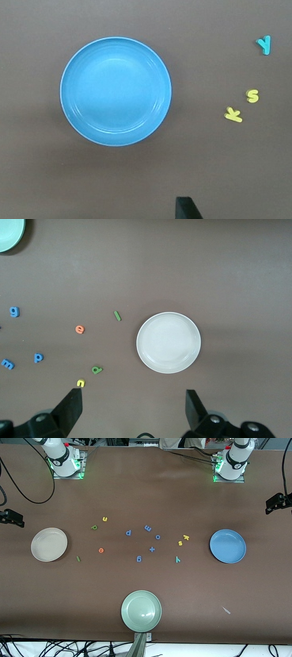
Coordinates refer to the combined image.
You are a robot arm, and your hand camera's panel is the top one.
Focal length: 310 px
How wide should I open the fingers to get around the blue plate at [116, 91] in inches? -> Roughly 7.8 in.
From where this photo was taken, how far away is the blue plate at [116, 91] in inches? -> Roughly 22.2 in.
